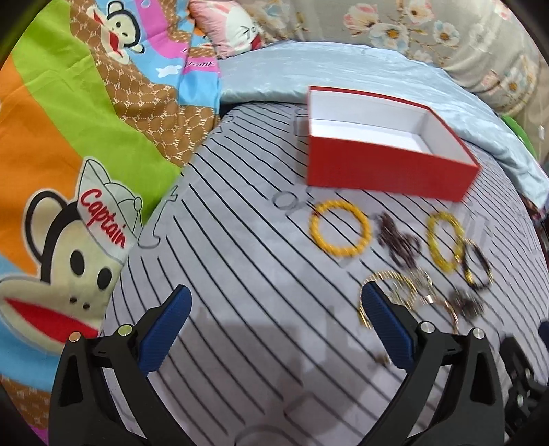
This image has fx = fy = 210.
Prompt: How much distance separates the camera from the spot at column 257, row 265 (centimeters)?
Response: 18.6

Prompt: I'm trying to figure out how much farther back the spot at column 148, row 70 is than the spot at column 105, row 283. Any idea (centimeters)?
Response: 13.4

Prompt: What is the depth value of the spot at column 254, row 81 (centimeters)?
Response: 40.1

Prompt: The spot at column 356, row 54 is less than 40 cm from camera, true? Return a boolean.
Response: False

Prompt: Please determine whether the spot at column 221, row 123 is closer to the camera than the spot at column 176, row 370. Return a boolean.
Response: False

